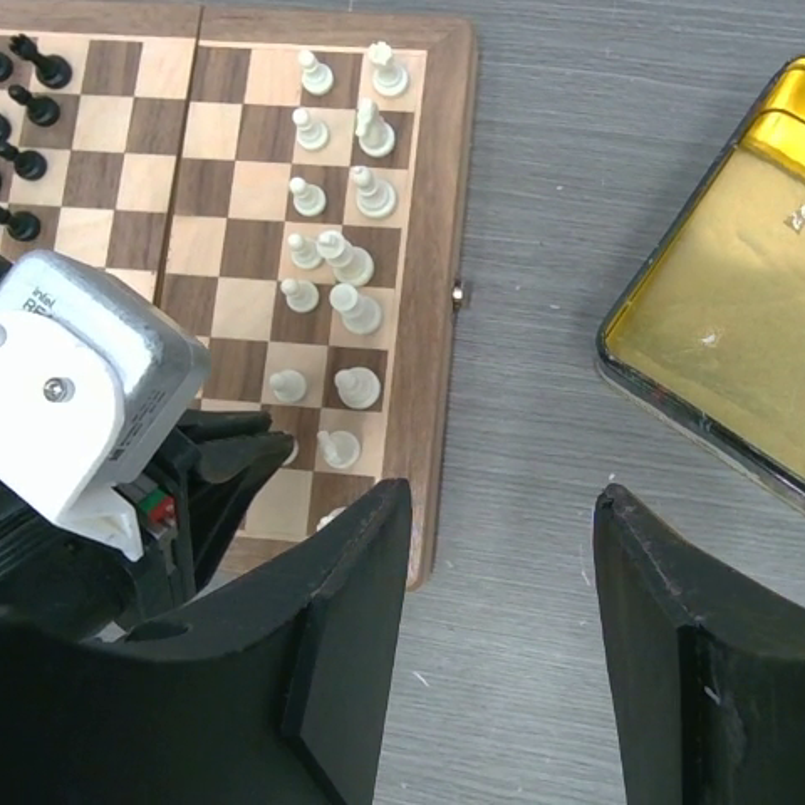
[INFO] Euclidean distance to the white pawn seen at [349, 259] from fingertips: 21.5 centimetres
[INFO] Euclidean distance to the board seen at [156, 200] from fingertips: 30.7 centimetres
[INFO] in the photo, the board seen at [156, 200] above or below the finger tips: above
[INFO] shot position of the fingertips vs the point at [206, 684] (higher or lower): higher
